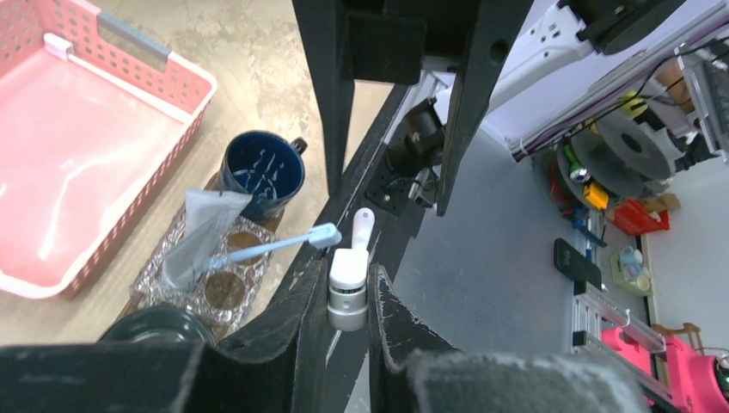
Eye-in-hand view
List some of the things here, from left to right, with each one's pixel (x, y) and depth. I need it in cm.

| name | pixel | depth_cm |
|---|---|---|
| pink plastic basket | [95, 112] | 44.5 |
| dark green cup | [160, 323] | 31.4 |
| clear plastic tube | [209, 214] | 30.0 |
| dark blue mug | [265, 166] | 45.8 |
| black case | [567, 260] | 77.2 |
| gray filament spool | [619, 132] | 78.8 |
| red box | [631, 218] | 258.7 |

